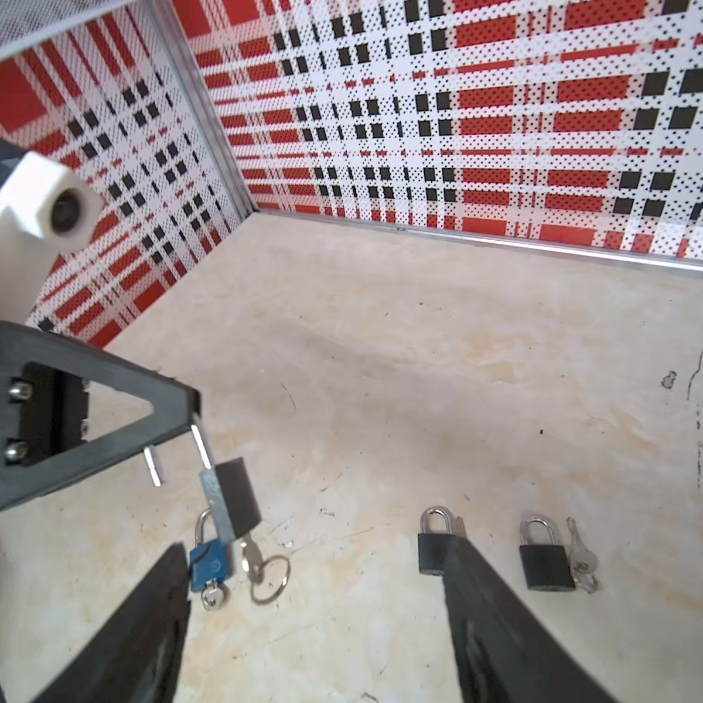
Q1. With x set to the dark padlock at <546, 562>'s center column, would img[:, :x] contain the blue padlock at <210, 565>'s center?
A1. yes

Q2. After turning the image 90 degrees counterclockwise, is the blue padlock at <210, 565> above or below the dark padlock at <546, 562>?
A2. below

